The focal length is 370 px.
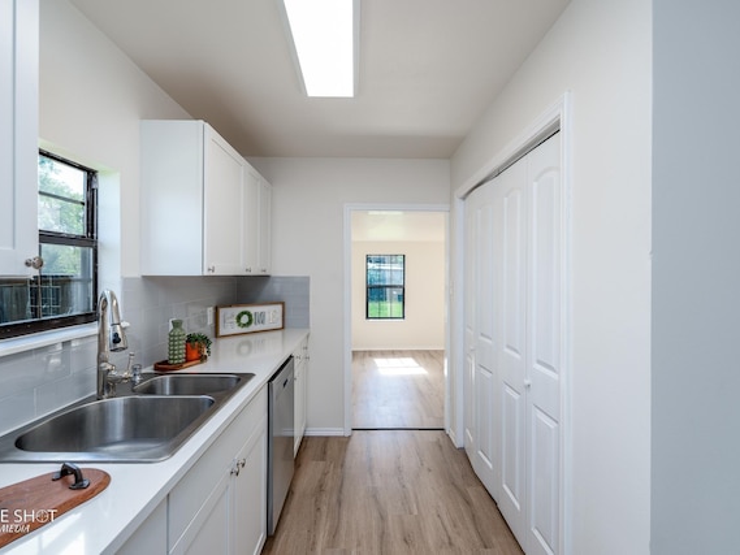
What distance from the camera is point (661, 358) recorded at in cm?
103

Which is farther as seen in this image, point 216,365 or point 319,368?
point 319,368

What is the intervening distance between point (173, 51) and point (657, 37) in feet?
6.29

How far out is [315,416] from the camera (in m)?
3.35

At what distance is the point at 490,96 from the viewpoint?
220 centimetres

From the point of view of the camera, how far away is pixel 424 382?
514 centimetres

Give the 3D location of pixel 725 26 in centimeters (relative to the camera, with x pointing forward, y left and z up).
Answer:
(105, -98, 69)

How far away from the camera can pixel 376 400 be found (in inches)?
170

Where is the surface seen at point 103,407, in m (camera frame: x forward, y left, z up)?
(1.47, 1.06, -0.52)

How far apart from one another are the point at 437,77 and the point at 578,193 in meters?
1.06

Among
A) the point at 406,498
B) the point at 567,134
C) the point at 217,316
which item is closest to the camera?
the point at 567,134

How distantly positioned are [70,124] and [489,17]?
173 centimetres

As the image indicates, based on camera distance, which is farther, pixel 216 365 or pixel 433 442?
pixel 433 442

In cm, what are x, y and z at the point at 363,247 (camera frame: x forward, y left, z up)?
(751, 13, 60)

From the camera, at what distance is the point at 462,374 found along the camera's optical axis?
3.06m

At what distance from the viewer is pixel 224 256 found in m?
2.31

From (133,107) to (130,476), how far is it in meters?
1.77

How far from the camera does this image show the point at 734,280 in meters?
1.06

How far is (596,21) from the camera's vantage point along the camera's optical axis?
50.2 inches

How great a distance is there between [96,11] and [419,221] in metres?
4.33

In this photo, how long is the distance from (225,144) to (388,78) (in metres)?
1.04

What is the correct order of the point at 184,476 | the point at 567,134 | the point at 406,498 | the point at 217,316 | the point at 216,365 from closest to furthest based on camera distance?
the point at 184,476 → the point at 567,134 → the point at 216,365 → the point at 406,498 → the point at 217,316

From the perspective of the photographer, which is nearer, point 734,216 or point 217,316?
point 734,216
